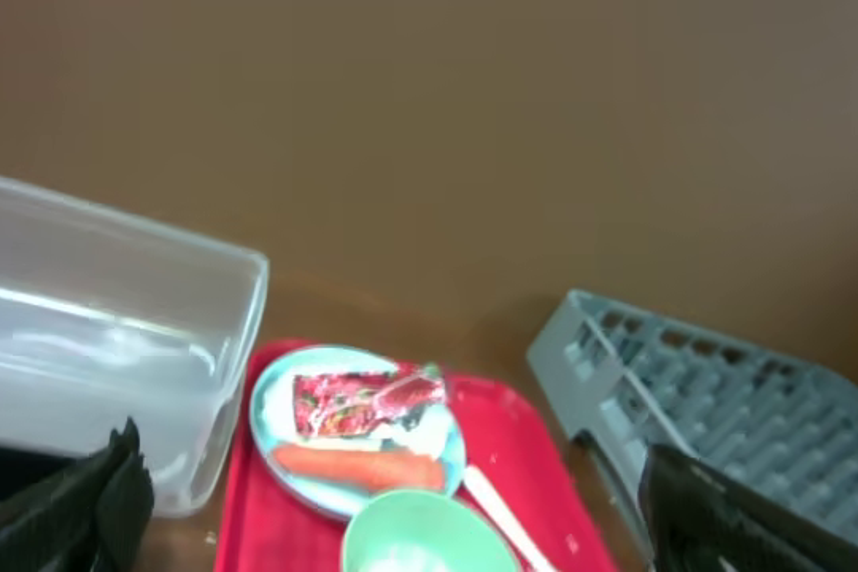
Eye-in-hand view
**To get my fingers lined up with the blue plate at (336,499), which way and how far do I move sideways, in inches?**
left: 1.7 inches

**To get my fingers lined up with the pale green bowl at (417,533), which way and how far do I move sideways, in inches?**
right: 0.6 inches

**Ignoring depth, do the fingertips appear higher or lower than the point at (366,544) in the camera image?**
higher

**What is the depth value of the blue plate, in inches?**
14.7 inches

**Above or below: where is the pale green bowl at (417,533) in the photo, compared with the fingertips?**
below

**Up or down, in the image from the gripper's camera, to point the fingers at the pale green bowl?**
down

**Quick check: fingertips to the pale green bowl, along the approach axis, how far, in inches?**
6.8 inches

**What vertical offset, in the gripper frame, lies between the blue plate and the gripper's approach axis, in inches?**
down: 9.1 inches

